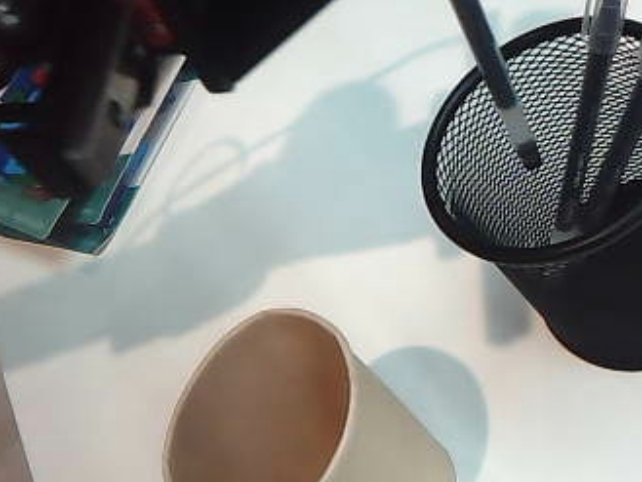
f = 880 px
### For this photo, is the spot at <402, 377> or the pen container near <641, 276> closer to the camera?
the pen container near <641, 276>

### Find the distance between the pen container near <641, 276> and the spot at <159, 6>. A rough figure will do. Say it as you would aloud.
sixteen centimetres

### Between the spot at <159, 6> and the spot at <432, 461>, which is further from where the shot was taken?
the spot at <432, 461>

